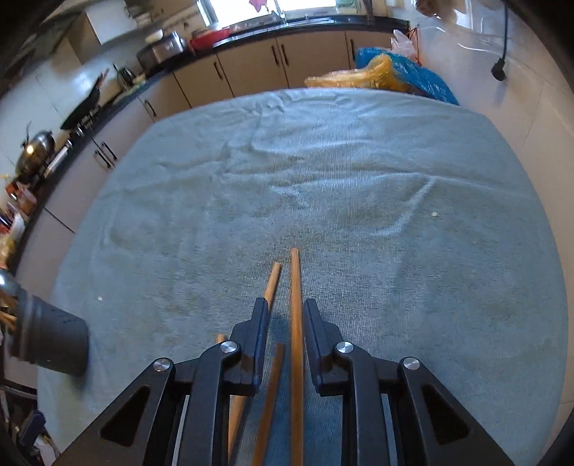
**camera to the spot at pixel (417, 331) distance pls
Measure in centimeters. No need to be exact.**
11 centimeters

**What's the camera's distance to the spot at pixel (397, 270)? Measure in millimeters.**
136 millimeters

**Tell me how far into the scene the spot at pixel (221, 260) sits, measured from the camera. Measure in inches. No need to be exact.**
7 inches

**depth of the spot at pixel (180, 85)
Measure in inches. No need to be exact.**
42 inches

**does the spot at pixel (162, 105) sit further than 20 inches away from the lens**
yes

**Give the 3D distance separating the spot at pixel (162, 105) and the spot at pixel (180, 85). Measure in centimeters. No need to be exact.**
24 centimeters

